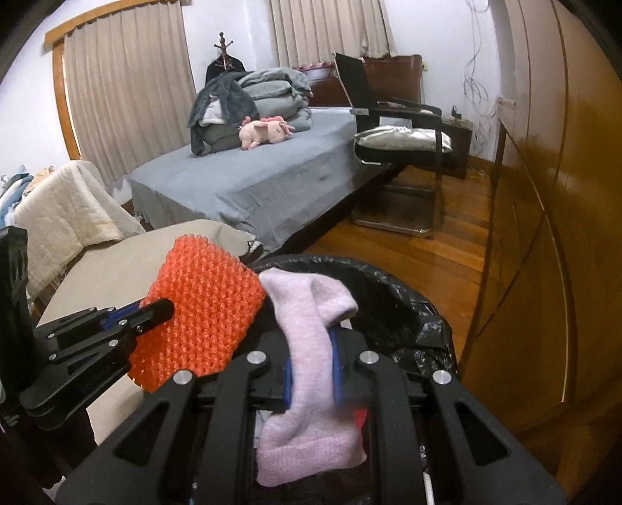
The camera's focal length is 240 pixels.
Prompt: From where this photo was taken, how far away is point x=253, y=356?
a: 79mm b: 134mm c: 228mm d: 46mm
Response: a: 79mm

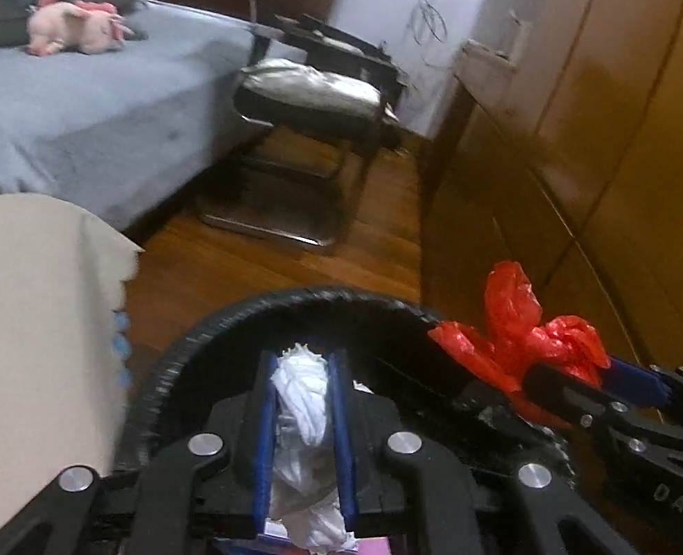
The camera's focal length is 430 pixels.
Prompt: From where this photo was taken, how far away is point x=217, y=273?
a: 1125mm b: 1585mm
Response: a: 1125mm

